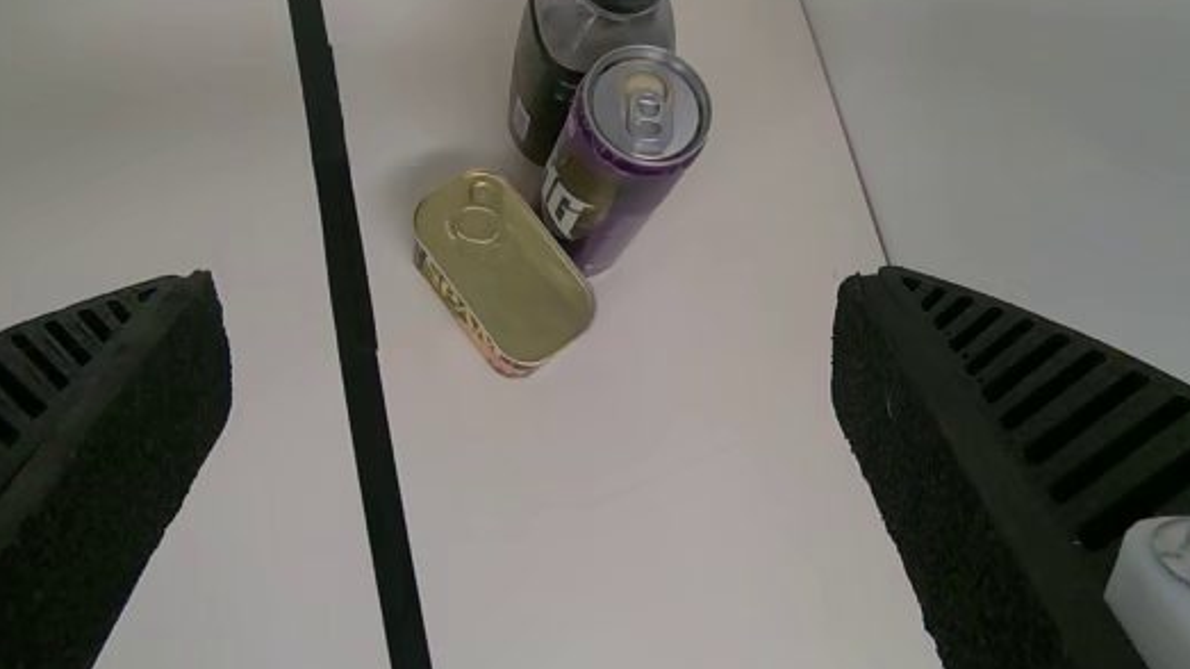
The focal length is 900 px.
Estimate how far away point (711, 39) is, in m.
0.567
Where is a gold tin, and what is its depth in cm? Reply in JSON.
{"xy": [490, 260], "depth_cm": 43.6}
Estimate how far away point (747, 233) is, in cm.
52.7
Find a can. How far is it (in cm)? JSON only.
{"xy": [635, 126], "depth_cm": 36.0}
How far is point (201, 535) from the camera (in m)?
0.410
